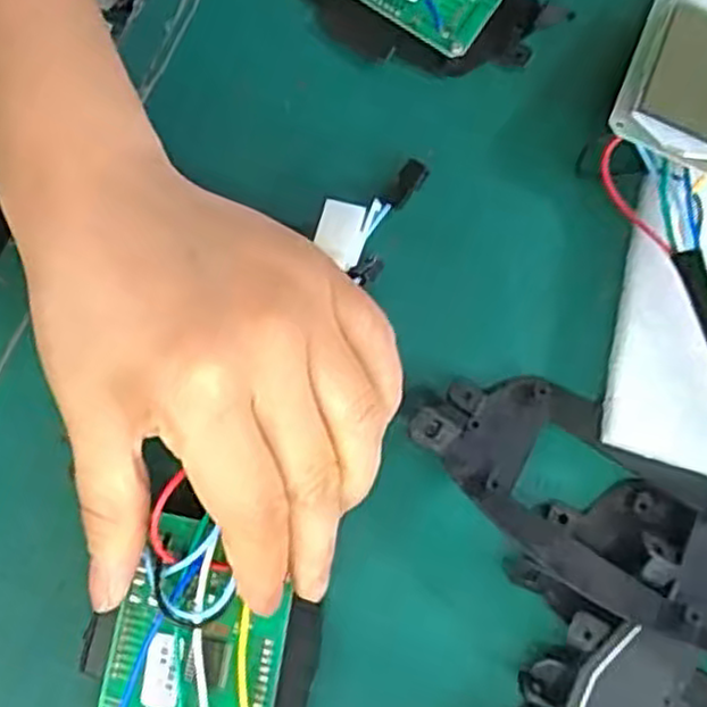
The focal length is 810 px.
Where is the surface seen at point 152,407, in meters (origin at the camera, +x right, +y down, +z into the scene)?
(-0.051, 0.013, 0.194)

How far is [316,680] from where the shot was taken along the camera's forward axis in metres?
0.260

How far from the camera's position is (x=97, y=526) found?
0.222 metres

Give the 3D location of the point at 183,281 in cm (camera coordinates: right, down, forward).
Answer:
(-4.6, -1.9, 20.6)

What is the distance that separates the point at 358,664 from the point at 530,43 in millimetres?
237

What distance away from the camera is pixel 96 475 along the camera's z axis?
22.1cm

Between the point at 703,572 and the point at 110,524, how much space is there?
0.185 meters

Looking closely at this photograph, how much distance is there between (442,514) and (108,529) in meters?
0.115

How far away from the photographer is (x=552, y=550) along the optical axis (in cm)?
27.1

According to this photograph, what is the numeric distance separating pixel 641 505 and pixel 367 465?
0.112m

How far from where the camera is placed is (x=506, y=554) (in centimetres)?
28.6

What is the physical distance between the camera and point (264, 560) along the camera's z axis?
8.42 inches

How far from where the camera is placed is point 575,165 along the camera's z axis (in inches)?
12.35

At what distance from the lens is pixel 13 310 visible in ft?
0.858

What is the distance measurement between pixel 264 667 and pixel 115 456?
76 mm

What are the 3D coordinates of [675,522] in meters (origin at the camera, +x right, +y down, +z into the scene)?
(0.101, 0.055, 0.290)

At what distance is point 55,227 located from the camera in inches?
8.18
